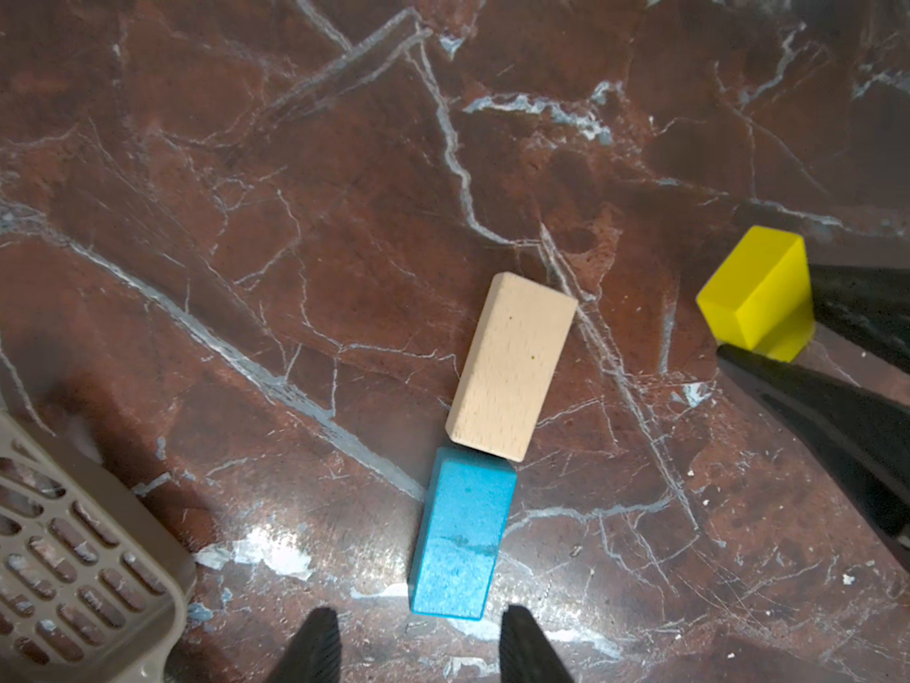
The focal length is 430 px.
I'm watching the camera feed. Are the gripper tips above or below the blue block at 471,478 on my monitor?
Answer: Below
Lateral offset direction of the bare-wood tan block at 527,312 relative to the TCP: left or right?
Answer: Right
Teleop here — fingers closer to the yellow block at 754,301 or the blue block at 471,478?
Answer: The blue block
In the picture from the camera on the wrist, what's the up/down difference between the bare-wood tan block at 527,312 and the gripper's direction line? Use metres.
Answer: Up: 0.041 m
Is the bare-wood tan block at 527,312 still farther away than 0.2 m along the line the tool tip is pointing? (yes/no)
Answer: No
